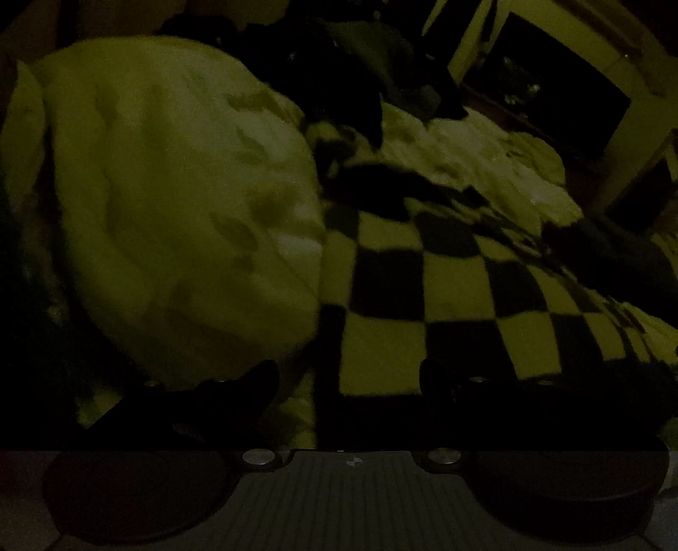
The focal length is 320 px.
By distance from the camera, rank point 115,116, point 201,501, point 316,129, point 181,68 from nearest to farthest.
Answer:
point 201,501, point 115,116, point 181,68, point 316,129

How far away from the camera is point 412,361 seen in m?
0.164

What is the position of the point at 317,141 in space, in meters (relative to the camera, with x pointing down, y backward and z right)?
(-0.139, -0.276, -0.032)

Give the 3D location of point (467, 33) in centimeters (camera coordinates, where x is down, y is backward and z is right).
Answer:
(-163.0, -143.0, 73.9)

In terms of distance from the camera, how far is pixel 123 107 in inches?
5.38

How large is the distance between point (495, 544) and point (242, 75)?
1.169ft

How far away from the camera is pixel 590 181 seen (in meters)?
1.750

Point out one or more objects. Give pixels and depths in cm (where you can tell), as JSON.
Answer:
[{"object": "black-and-light checkered garment", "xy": [444, 293]}, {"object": "pale rumpled bedcover", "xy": [178, 204], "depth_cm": 14.6}]

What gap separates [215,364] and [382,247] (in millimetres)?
127

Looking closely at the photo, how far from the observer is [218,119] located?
184 mm

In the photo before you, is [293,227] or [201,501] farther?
[293,227]

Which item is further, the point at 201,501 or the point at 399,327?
the point at 399,327

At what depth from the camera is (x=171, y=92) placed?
164 millimetres

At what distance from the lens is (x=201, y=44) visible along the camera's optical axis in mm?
262

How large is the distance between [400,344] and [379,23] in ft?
2.842

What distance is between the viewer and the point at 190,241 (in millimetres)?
147

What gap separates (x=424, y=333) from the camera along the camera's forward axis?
173mm

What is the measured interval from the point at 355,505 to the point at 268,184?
17.9 cm
